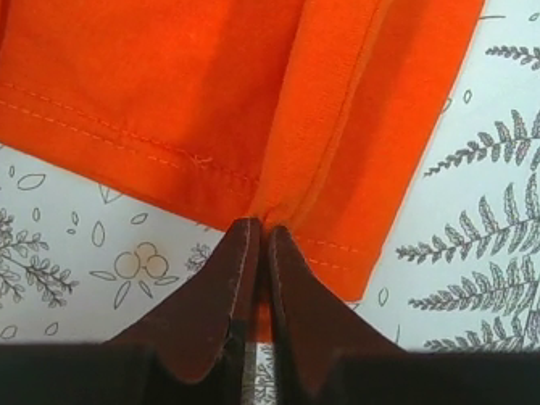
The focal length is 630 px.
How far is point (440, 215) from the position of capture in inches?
8.32

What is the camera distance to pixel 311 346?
3.11 inches

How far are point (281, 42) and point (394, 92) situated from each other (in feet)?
0.122

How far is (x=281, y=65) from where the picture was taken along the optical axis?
19.2cm

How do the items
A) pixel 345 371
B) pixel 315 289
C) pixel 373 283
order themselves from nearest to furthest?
pixel 345 371
pixel 315 289
pixel 373 283

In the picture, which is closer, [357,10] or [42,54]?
[357,10]

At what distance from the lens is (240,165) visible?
202 millimetres

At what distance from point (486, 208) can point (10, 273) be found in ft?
0.530

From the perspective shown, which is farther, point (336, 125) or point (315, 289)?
point (336, 125)

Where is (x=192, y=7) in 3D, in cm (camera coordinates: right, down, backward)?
(-2.3, -5.8, -18.5)

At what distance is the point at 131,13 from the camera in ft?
0.608

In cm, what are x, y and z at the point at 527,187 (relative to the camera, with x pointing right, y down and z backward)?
(8.5, -0.5, -20.9)

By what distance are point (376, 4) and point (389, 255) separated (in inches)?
3.67

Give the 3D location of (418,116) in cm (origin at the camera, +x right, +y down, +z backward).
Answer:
(4.6, -2.7, -19.6)

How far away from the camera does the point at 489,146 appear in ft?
0.669

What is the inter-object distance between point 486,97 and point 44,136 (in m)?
0.140

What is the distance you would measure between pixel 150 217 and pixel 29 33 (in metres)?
0.069

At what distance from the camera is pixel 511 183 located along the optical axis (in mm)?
208

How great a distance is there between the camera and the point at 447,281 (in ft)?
0.719

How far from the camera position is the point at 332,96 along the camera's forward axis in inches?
6.07

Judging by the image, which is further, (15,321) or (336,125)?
(15,321)

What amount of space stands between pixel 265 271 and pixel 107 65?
0.336 feet

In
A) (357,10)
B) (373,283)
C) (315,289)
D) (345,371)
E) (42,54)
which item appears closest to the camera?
(345,371)
